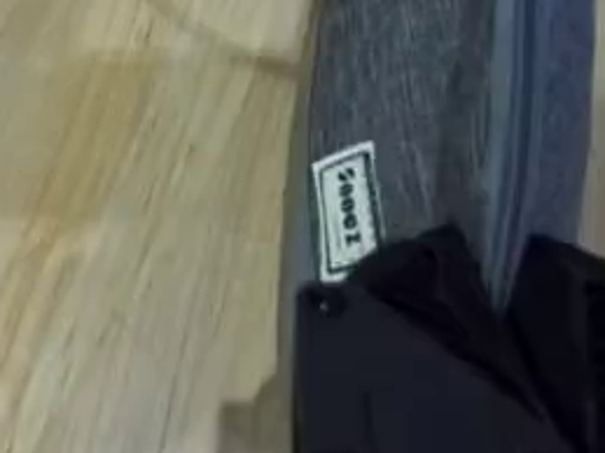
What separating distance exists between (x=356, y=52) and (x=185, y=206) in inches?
2.94

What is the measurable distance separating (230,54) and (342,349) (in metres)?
0.193

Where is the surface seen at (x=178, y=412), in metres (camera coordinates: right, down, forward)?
(-0.035, 0.053, 0.244)

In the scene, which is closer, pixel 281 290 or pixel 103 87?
pixel 281 290

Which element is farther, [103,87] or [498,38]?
[103,87]

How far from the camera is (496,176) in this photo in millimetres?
206

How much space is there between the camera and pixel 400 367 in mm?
121

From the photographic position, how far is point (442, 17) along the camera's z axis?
22.3 cm

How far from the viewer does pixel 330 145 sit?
0.772 feet

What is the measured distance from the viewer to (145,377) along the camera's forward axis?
0.247m

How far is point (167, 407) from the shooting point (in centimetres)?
24.4

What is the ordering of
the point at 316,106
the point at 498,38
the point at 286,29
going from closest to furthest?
the point at 498,38 < the point at 316,106 < the point at 286,29

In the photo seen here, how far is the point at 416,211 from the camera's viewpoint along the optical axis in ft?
0.717

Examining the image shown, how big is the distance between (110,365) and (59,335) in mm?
18

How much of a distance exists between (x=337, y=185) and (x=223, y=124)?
7.0 cm

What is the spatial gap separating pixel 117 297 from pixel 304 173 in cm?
6.8

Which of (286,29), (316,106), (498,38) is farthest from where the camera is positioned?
(286,29)

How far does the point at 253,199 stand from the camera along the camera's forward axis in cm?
27.6

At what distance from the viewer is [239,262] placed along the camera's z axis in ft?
0.872

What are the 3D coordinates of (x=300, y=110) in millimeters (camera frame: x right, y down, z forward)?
(-1, -40, 292)

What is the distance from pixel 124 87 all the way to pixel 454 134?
0.409 feet

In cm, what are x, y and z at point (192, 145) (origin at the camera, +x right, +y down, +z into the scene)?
(-3.7, -2.7, 28.1)
